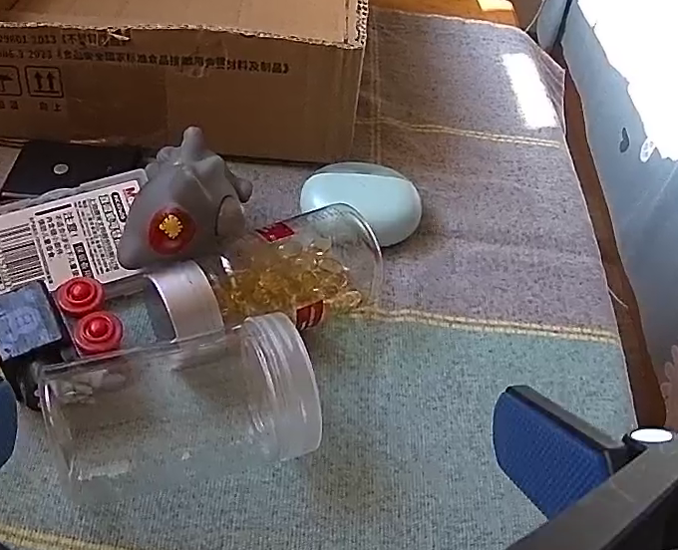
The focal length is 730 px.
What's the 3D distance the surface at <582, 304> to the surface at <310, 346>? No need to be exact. They're about 14 centimeters apart.
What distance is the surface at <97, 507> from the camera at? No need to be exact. Approximately 25 centimeters.
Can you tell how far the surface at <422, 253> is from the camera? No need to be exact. About 36 centimeters.
